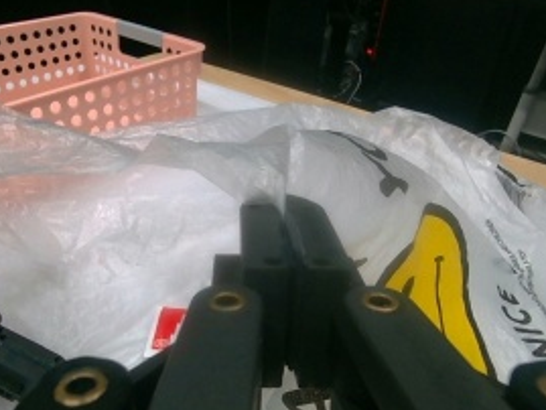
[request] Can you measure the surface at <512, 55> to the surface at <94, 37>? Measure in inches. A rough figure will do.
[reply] 58 in.
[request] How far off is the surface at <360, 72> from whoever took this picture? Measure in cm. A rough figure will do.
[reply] 204 cm.
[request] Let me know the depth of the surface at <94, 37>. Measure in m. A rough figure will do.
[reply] 0.52 m.
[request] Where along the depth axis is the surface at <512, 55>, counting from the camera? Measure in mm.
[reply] 1556 mm.
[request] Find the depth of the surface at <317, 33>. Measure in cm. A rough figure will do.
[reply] 181 cm.
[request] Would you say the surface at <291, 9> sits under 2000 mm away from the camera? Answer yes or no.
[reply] Yes.
